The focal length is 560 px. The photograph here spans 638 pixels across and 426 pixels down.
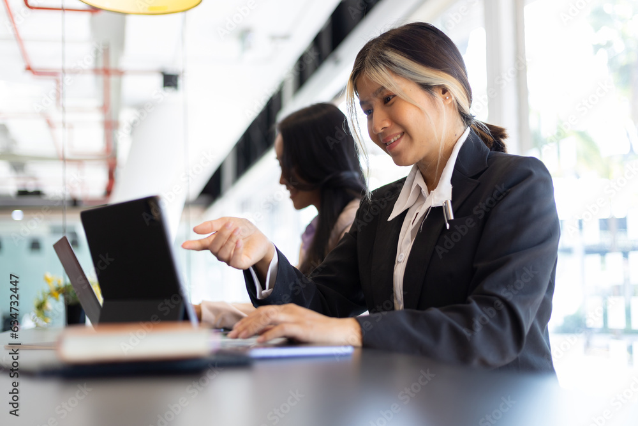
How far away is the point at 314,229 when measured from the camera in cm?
219

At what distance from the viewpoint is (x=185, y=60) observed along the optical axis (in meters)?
5.17

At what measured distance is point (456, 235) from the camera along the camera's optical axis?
46.1 inches

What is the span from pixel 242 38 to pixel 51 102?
8.12 ft

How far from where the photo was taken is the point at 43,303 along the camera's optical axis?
128 inches

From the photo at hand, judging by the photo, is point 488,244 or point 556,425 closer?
point 556,425

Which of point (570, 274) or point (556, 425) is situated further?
point (570, 274)

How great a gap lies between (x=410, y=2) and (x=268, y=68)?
2323mm

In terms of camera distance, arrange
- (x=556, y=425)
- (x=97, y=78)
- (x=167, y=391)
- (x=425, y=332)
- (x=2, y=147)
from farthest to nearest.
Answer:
1. (x=2, y=147)
2. (x=97, y=78)
3. (x=425, y=332)
4. (x=167, y=391)
5. (x=556, y=425)

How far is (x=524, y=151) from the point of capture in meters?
2.67

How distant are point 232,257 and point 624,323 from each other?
5.65 feet

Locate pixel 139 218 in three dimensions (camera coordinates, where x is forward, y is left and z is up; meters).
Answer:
(0.90, 0.29, -0.01)

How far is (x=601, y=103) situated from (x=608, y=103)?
0.13 ft

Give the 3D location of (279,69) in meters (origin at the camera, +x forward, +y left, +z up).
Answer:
(5.57, 0.39, 1.43)

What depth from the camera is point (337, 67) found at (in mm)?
4820

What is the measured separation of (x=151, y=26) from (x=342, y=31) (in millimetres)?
1519

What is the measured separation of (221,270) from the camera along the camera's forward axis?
40.5ft

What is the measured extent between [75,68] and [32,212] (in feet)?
24.4

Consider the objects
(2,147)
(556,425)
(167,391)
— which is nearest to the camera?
(556,425)

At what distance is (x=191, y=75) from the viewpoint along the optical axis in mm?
5586

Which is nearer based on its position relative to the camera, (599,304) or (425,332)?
(425,332)

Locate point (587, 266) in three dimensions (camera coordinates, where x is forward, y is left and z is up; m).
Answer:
(2.37, -1.13, -0.23)

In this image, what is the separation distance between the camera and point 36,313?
339cm
